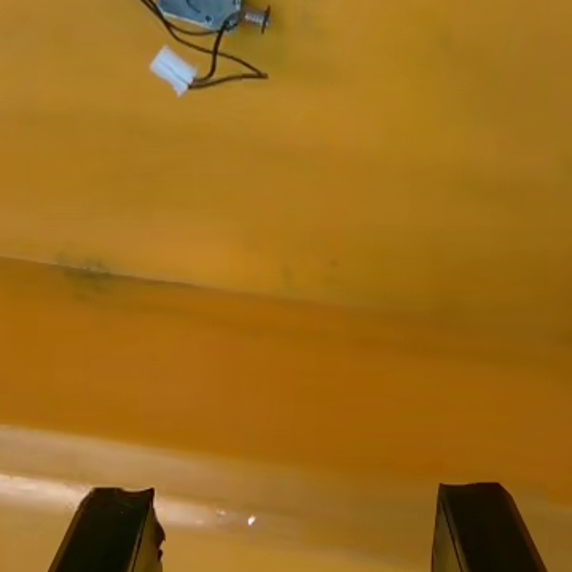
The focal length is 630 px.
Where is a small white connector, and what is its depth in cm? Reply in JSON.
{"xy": [168, 66], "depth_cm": 17.5}
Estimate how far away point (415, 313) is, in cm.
20.4
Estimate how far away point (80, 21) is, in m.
0.172
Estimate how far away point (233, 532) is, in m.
0.158
